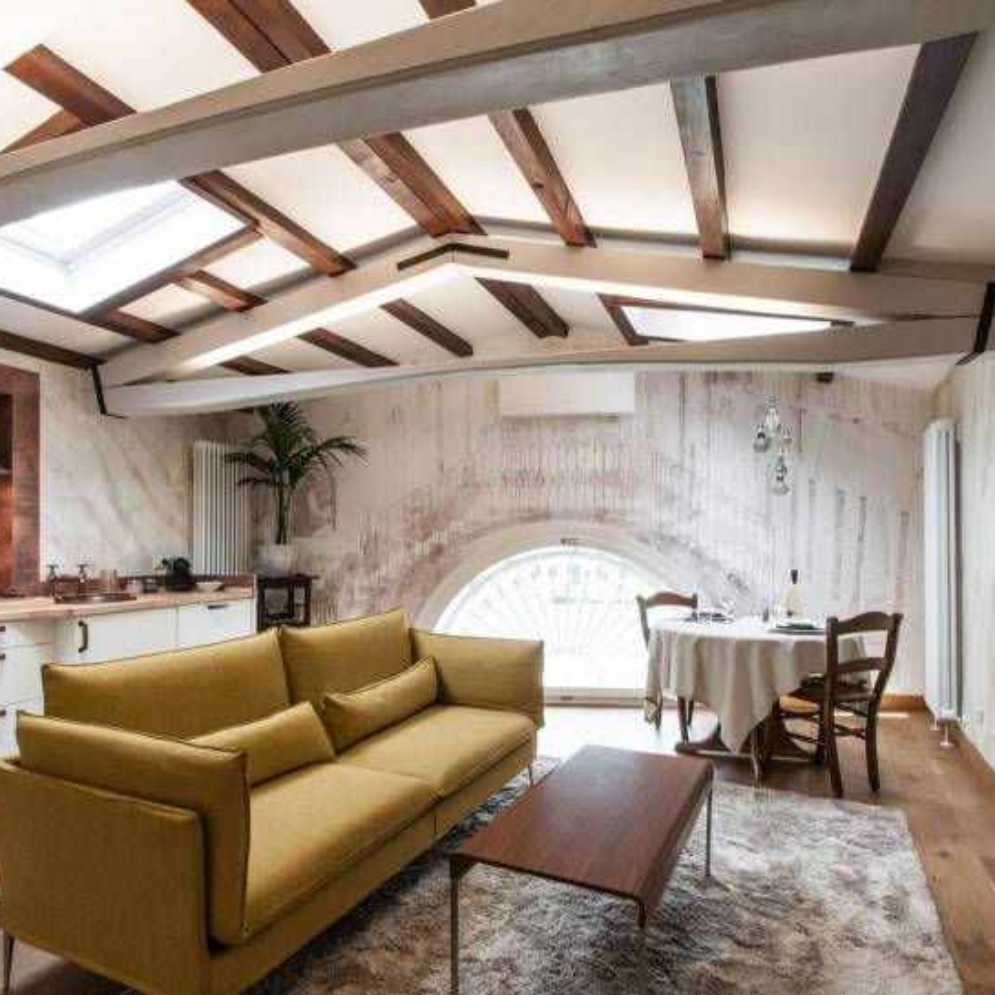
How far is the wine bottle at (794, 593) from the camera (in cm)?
430.9
